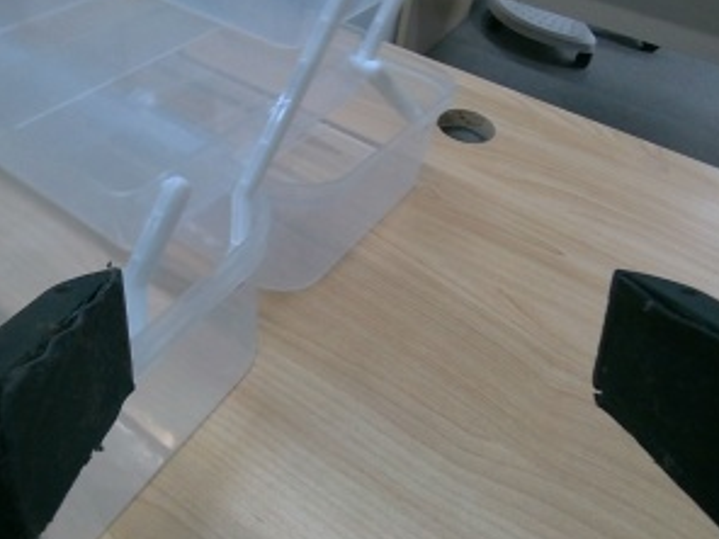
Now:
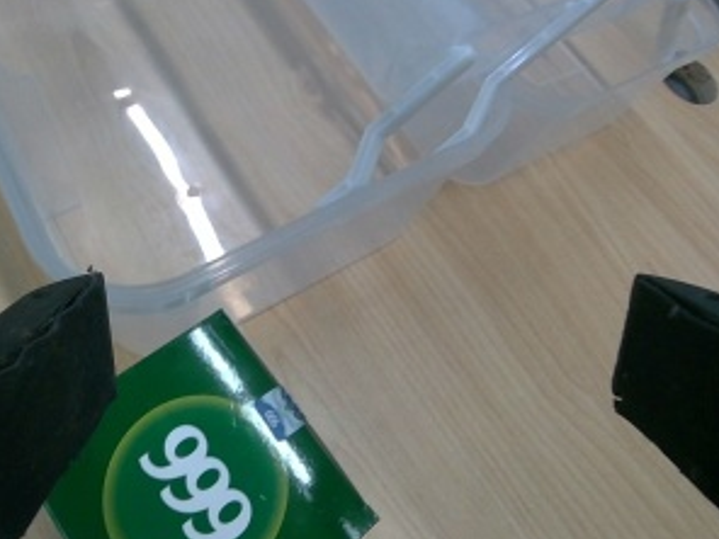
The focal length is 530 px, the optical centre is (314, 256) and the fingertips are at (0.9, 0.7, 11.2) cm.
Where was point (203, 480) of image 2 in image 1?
out of view
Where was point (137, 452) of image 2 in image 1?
out of view
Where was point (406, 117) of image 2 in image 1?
[154, 259]
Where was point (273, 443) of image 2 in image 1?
out of view
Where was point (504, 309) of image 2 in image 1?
[381, 392]
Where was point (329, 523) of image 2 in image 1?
out of view
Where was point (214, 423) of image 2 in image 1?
out of view
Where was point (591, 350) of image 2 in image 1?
[481, 396]
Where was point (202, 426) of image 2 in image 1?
out of view
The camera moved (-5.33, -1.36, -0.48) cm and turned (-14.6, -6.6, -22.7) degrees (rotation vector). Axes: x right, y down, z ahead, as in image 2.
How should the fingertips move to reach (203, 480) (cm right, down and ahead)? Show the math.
Match in image 1: out of view, so can't triangulate
Depth ≈ 15.7 cm
Right of the camera = (x - centre x) · depth / focal length = (203 - 314) · 15.7 / 530 = -3.3 cm
Down from the camera = (y - centre y) · depth / focal length = (480 - 256) · 15.7 / 530 = 6.6 cm
From the fingertips = (right, down, depth) - fingertips = (-3.3, 6.6, 15.7) - (0.9, 0.7, 11.2) = (-4.2, 5.9, 4.5) cm
Between the fingers? no
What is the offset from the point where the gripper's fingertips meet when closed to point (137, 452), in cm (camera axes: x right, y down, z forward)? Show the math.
Match in image 1: out of view, so can't triangulate
Depth ≈ 15.8 cm
Right of the camera = (x - centre x) · depth / focal length = (137 - 314) · 15.8 / 530 = -5.3 cm
Down from the camera = (y - centre y) · depth / focal length = (452 - 256) · 15.8 / 530 = 5.8 cm
From the fingertips = (right, down, depth) - fingertips = (-5.3, 5.8, 15.8) - (0.9, 0.7, 11.2) = (-6.2, 5.1, 4.6) cm
Between the fingers? no
